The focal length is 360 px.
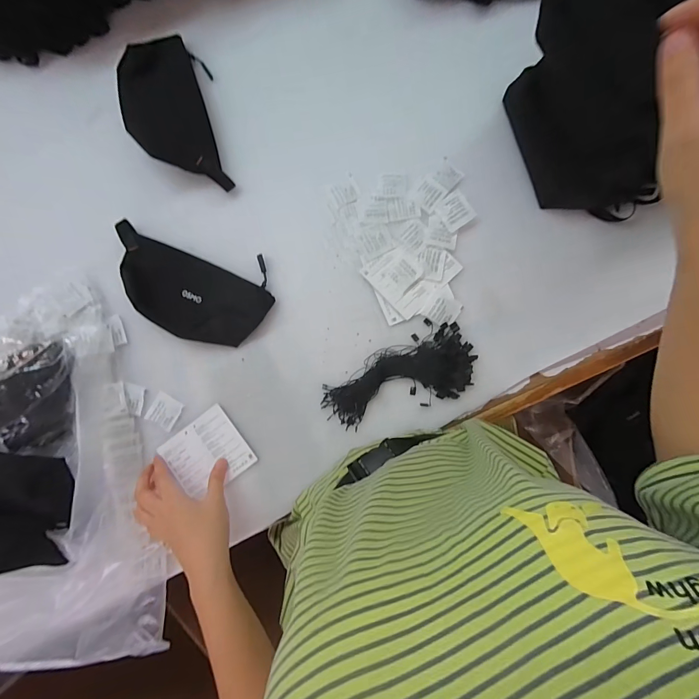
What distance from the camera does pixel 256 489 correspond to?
453mm

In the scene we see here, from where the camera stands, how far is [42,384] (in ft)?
1.330

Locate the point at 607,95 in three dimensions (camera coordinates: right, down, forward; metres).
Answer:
(0.245, -0.242, 0.338)

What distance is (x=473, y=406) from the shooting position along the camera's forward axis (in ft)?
1.448

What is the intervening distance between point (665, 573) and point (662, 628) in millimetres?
28

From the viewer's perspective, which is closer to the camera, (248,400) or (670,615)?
(670,615)

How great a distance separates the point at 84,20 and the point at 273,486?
2.149 feet

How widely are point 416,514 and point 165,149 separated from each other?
50.5 cm

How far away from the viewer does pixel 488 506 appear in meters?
0.235

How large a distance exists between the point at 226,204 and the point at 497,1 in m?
0.442

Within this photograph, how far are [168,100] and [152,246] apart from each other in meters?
0.185

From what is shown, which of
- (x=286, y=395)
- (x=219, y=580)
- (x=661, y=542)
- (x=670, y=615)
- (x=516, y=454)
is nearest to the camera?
(x=670, y=615)

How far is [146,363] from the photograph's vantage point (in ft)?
1.518

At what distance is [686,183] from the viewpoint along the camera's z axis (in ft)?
0.717

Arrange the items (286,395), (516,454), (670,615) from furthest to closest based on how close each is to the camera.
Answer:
(286,395) > (516,454) > (670,615)

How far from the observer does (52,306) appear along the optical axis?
45.2cm

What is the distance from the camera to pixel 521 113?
43.1 cm

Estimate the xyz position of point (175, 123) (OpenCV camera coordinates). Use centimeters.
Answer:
(-22.1, -28.8, 45.3)

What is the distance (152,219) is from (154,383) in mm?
213

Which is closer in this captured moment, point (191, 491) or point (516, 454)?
point (516, 454)

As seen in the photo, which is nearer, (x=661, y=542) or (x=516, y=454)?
(x=661, y=542)

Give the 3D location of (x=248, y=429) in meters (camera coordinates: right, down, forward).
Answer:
(-0.129, 0.102, 0.455)

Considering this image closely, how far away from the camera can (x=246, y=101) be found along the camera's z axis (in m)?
0.473
